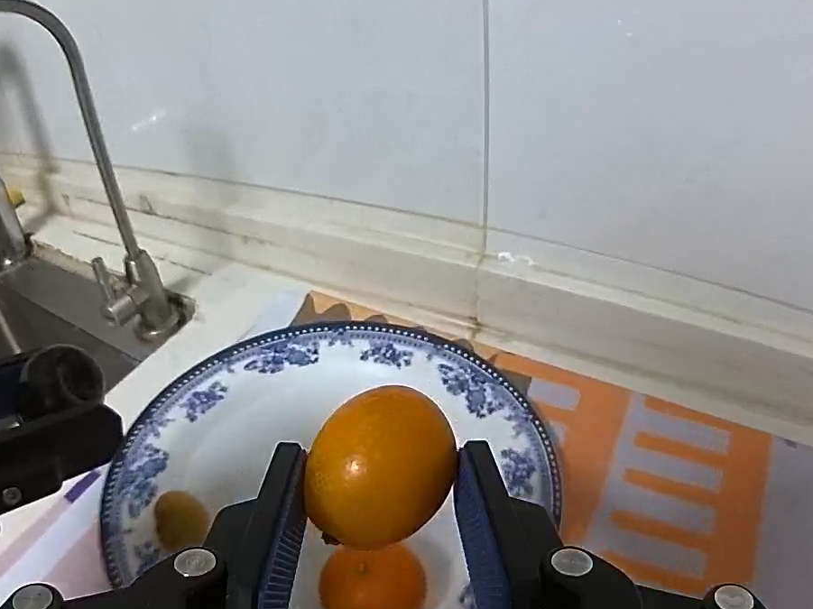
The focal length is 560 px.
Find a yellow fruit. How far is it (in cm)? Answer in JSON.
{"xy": [380, 470], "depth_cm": 10.8}
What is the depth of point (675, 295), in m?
0.277
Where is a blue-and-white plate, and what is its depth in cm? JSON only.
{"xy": [209, 434], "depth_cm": 28.1}
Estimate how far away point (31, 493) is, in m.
0.109
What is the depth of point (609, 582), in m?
0.069
